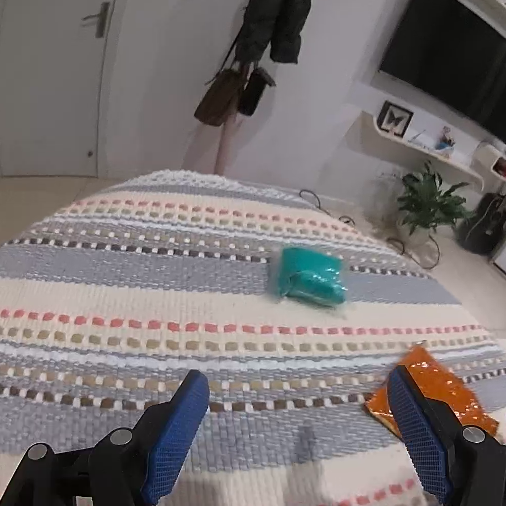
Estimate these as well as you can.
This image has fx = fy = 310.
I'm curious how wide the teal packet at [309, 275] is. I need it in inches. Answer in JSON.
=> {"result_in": 2.0}
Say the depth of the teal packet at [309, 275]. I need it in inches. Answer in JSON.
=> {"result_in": 9.4}
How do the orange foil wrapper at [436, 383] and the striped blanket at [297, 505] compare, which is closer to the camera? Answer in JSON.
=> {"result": "striped blanket"}
